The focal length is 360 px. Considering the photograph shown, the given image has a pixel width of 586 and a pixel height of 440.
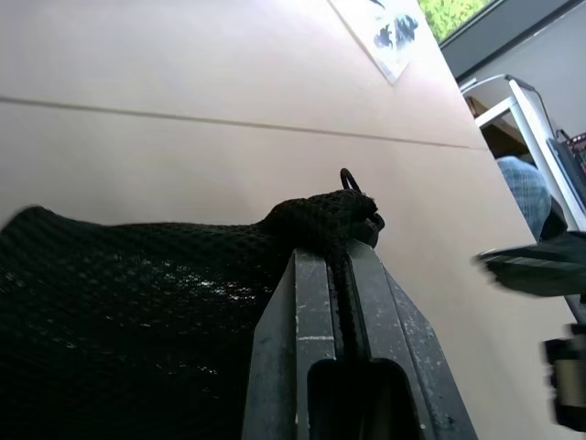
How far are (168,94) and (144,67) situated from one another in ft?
0.067

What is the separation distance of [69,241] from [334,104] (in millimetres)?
282

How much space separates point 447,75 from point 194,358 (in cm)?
69.6

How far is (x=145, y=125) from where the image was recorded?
195 mm

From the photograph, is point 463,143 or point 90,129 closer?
point 90,129

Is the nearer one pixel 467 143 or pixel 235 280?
pixel 235 280

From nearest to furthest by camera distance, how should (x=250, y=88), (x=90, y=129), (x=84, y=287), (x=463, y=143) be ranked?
(x=84, y=287) → (x=90, y=129) → (x=250, y=88) → (x=463, y=143)

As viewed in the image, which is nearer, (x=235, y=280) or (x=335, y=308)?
(x=335, y=308)

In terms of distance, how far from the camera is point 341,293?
0.069 m

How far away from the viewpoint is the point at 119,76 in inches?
7.71

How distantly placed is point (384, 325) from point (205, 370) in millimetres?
61

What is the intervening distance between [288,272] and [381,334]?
0.072ft

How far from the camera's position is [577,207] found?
108.3 centimetres

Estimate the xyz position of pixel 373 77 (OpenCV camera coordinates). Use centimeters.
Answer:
(9.5, -17.2, 42.6)

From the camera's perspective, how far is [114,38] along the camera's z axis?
0.671ft

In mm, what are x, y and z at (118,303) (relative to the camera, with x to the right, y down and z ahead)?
(-49, 23, 100)

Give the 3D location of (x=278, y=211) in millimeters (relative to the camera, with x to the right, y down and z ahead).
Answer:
(-4, -3, 96)

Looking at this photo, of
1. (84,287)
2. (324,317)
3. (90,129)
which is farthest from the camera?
(90,129)

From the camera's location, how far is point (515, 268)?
0.142 meters

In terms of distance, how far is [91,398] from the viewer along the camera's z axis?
0.093 metres

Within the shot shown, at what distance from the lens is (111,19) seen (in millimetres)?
209

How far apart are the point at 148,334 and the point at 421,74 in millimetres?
567

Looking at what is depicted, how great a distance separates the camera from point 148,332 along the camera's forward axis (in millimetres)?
100
